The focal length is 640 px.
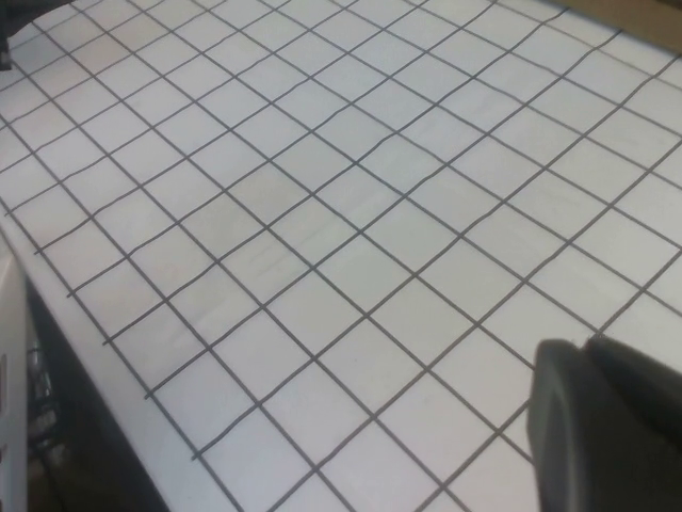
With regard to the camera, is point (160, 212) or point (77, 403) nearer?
point (77, 403)

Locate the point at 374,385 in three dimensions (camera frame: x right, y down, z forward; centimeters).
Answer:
(2.2, 6.5, 34.3)

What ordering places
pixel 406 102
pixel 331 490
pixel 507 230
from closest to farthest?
pixel 331 490, pixel 507 230, pixel 406 102

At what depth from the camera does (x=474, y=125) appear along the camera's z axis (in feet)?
1.482

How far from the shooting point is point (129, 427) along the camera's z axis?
0.349 m

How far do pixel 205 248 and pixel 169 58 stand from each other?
22.0cm

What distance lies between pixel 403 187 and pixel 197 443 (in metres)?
0.206

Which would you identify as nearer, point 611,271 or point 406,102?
point 611,271

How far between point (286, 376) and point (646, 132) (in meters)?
0.283

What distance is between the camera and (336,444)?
12.86 inches

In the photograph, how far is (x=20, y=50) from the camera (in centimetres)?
59.0

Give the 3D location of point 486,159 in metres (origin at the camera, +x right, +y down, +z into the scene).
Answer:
(0.103, -0.069, 0.430)

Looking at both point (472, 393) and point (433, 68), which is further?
point (433, 68)

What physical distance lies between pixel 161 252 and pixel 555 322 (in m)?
0.246

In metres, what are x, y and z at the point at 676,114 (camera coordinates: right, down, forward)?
(0.228, -0.099, 0.432)

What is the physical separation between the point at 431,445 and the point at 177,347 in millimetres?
155

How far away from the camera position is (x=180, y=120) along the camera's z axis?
1.641ft

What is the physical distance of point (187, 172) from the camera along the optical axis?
46.3 centimetres

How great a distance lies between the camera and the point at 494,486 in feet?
0.996

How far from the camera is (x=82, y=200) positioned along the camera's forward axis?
461 millimetres

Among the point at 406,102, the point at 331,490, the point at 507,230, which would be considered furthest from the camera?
the point at 406,102

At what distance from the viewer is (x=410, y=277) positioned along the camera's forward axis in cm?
38.1

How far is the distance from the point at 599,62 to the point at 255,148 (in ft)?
0.847
